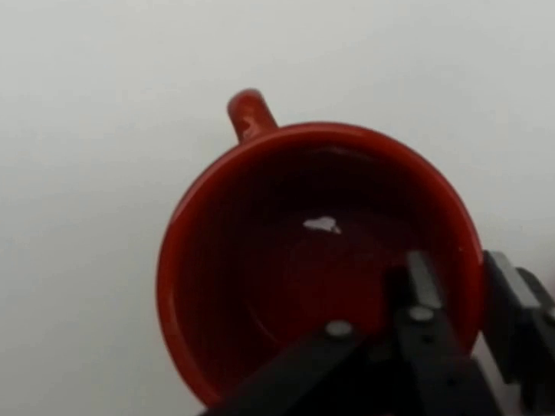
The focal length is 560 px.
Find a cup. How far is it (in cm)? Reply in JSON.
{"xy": [306, 212], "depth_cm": 23.5}
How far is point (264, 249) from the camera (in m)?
0.235
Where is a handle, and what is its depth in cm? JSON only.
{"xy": [247, 110], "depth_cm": 18.1}
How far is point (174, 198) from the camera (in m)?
0.239
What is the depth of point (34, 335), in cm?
23.8
